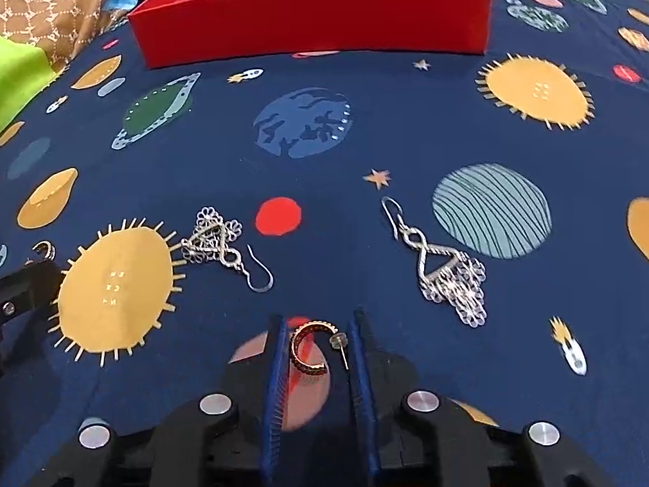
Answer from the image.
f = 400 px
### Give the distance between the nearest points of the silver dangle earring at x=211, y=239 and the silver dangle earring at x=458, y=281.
4.8 centimeters.

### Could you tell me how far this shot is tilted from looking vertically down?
35 deg.

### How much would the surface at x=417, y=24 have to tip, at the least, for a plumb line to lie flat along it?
1 deg.

